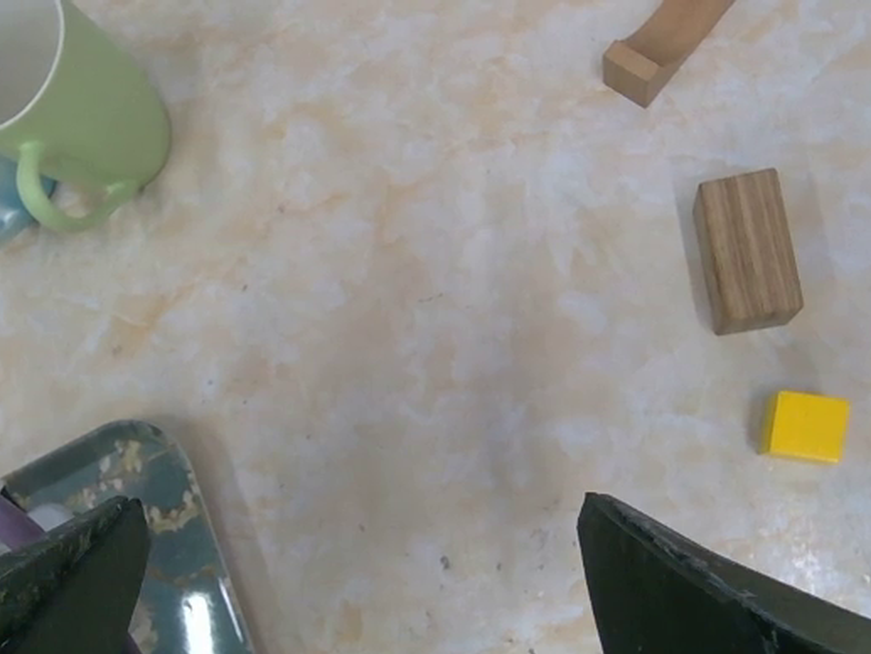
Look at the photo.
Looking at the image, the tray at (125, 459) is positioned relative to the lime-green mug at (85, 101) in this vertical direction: down.
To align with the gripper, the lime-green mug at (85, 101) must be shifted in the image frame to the right.
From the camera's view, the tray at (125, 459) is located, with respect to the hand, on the left.
